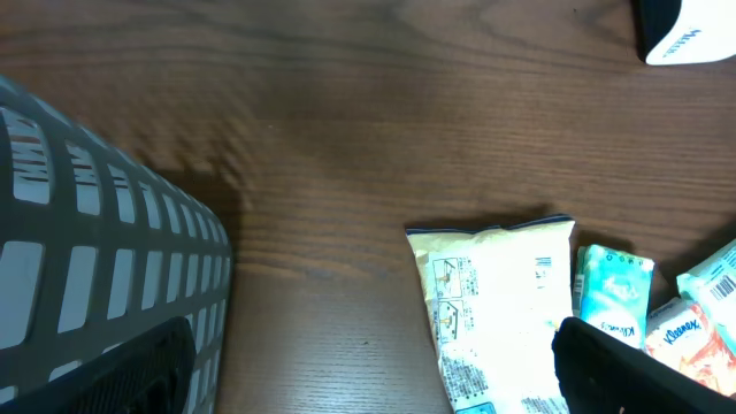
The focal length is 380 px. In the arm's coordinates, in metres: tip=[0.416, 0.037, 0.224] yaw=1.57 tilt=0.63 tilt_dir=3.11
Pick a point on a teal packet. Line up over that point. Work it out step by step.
Teal packet: at (614, 274)
Spot straight below the gripper: (364, 292)
Offset right in the picture ≈ 0.199 m
Offset up in the picture ≈ 0.015 m
Picture right, in the arm's axes = (cos(yaw), sin(yaw)) = (cos(1.57), sin(1.57)) = (0.001, 1.000)
Picture up, in the arm's axes = (-sin(yaw), cos(yaw)) = (-1.000, 0.001)
Move = offset right × picture right + offset up × picture up = 0.199 × (0.001, 1.000) + 0.015 × (-1.000, 0.001) = (-0.015, 0.199) m
Target = tip + move = (0.416, 0.037) + (-0.015, 0.199) = (0.401, 0.236) m
Length of the move = √((-0.015)² + 0.199²) = 0.200 m
Lined up already (within 0.02 m)? 0.200 ≥ 0.02, so no
